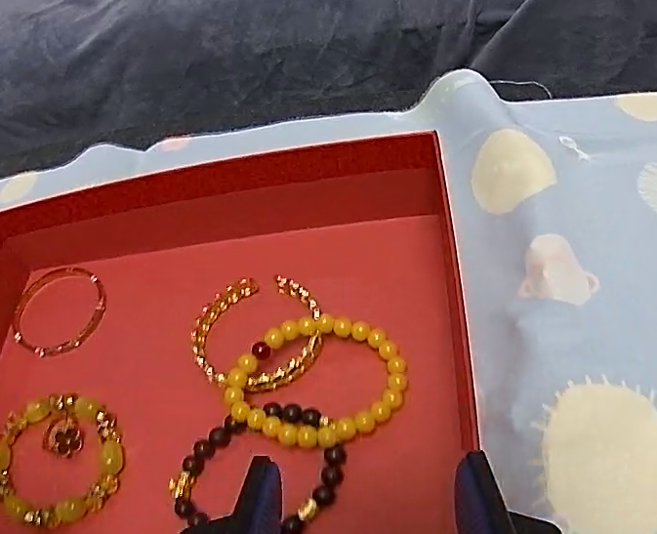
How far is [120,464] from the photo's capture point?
0.754 feet

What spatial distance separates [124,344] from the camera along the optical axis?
0.276m

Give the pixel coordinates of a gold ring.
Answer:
(63,438)

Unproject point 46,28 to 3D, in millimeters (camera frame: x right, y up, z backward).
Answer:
(-427, 367, -797)

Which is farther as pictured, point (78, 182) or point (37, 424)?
point (78, 182)

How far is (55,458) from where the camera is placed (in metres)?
0.241

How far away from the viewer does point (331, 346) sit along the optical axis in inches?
9.84

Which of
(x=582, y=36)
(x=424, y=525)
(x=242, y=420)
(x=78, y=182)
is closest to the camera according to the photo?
(x=424, y=525)

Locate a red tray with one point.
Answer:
(448, 299)

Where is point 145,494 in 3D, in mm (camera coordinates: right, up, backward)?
(-74, -89, -222)

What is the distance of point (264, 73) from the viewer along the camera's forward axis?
0.776 m

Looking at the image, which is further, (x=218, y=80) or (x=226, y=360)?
(x=218, y=80)

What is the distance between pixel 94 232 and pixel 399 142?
164mm

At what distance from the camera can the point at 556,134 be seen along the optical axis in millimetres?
303

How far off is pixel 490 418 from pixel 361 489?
0.053 m

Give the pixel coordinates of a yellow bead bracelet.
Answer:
(325, 383)

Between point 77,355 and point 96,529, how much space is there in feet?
0.303

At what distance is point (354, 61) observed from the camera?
754 millimetres

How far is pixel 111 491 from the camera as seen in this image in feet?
0.734

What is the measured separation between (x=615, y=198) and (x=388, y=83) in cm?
54.2
